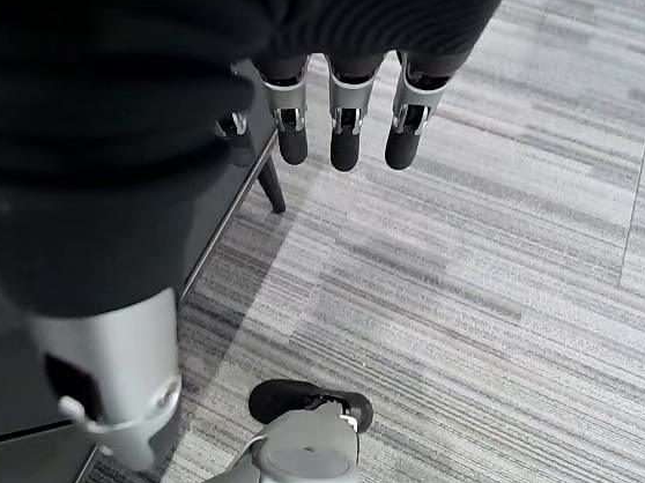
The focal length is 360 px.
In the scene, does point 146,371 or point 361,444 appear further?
point 361,444

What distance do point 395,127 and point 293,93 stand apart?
55 millimetres

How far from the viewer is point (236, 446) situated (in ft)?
1.83

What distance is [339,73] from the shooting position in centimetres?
12.1

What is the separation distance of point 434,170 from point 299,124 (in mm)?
603

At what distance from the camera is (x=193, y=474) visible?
54.7 centimetres

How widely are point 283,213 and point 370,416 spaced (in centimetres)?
37.5

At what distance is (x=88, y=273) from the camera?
0.199 feet

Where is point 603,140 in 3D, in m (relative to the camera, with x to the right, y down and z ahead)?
(0.533, -0.192, 0.707)

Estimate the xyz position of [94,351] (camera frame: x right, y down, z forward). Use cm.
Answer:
(-4.3, 2.1, 6.8)

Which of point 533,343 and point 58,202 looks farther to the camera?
point 533,343

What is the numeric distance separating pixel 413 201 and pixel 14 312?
0.59 meters

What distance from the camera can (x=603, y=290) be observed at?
60.9 centimetres

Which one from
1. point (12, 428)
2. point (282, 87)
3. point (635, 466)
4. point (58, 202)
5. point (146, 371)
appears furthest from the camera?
point (635, 466)

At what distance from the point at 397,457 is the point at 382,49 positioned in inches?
23.49

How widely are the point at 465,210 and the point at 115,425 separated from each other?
0.67m

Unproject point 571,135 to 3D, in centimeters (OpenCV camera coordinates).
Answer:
(47.5, -20.2, 71.3)

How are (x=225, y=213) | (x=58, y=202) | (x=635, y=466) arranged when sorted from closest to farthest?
(x=58, y=202)
(x=225, y=213)
(x=635, y=466)

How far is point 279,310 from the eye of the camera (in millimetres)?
624

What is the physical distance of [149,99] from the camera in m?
0.05

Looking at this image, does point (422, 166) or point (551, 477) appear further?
point (422, 166)

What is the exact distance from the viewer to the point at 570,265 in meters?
0.63

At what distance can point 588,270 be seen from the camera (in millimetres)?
621
